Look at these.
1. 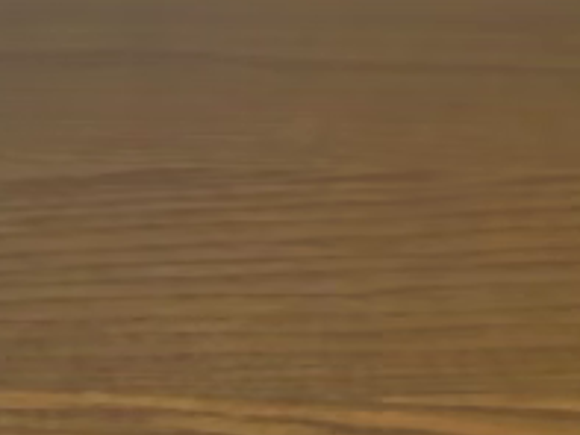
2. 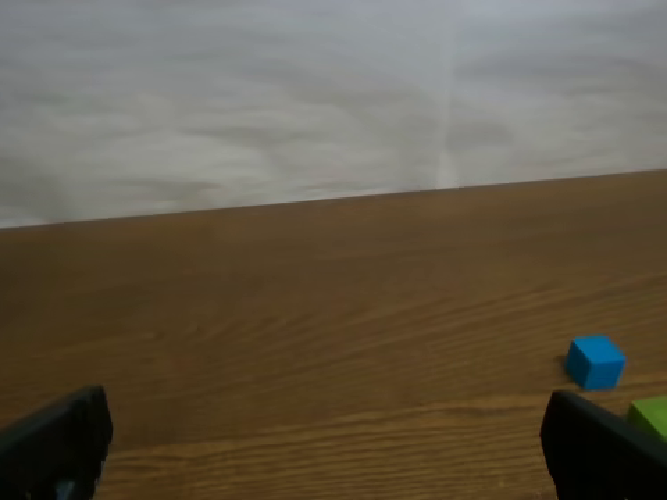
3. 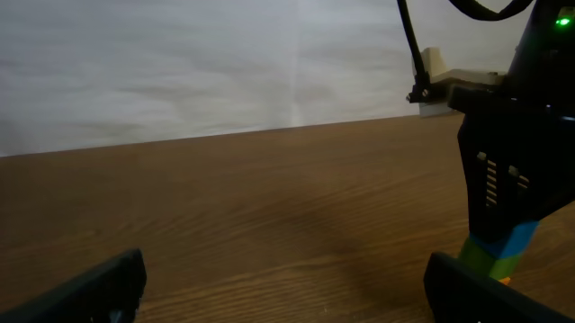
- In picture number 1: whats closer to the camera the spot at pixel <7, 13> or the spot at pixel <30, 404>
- The spot at pixel <30, 404> is closest.
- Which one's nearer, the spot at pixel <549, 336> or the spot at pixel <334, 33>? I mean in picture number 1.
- It's the spot at pixel <549, 336>.
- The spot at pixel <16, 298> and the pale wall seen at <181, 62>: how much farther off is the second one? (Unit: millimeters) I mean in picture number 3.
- Estimated 271 millimetres.
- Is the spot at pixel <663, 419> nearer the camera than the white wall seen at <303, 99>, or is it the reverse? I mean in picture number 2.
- It looks like the spot at pixel <663, 419> is nearer.
